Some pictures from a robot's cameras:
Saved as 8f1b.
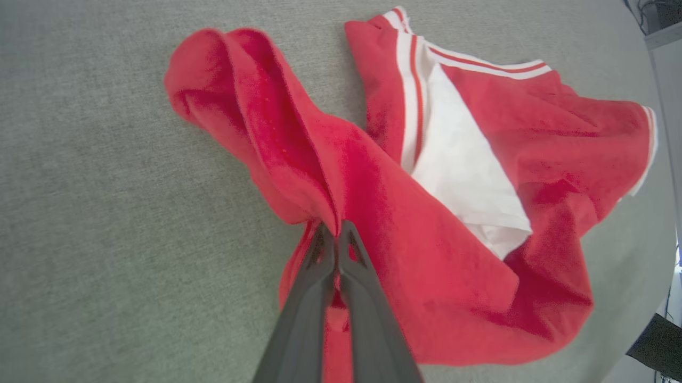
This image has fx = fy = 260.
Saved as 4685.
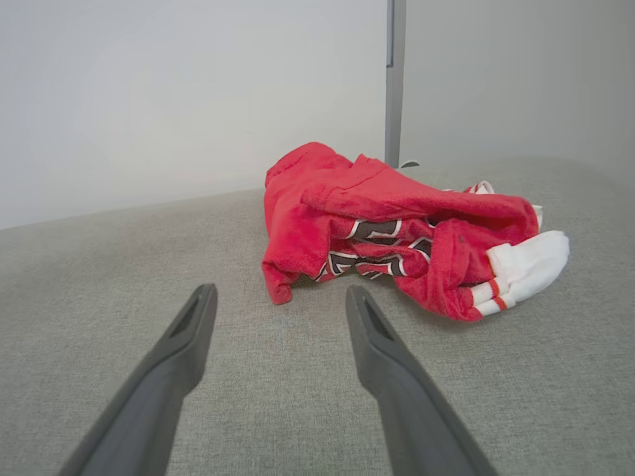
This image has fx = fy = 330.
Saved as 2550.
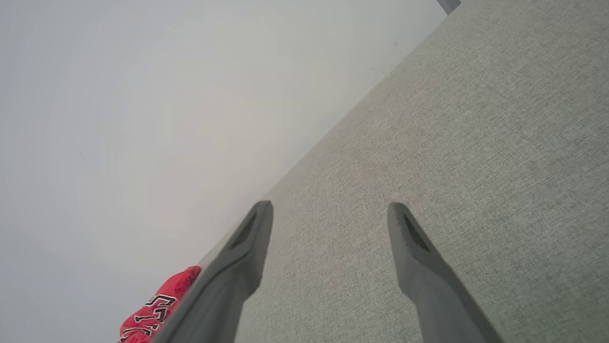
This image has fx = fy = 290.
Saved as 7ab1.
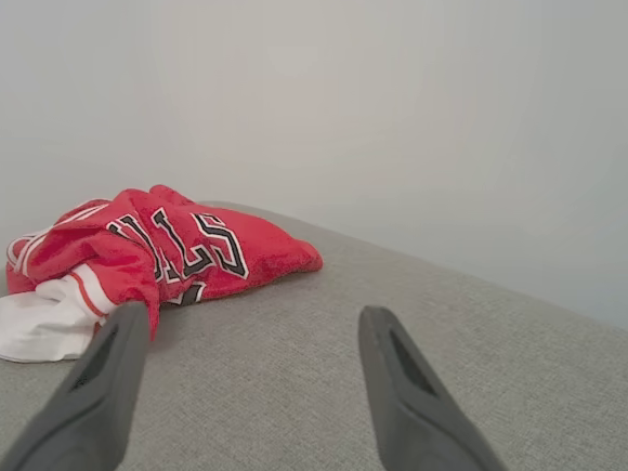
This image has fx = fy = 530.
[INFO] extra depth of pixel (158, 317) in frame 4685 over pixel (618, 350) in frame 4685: 4.0 centimeters
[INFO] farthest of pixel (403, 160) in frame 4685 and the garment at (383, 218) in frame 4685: Pixel (403, 160) in frame 4685
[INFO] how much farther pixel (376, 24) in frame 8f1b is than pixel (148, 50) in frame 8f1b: 4.7 centimeters
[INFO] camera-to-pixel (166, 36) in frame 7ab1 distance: 81.6 centimeters
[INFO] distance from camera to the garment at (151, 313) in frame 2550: 51.7 centimeters
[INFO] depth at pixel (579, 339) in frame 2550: 11.0 centimeters
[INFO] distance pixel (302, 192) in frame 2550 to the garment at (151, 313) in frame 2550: 36.4 centimeters
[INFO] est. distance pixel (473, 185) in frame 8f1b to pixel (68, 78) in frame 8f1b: 23.7 centimeters
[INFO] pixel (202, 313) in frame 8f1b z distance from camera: 13.5 centimeters
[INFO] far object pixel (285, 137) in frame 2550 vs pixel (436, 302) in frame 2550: Pixel (285, 137) in frame 2550
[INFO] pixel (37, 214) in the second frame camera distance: 64.2 centimeters
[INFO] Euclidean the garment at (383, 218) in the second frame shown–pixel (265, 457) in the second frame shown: 16.2 centimeters
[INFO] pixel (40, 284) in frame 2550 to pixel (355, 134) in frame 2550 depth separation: 60.2 centimeters
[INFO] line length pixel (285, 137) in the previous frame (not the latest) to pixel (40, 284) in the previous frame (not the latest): 92.7 centimeters
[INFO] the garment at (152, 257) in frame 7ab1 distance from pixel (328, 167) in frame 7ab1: 39.2 centimeters
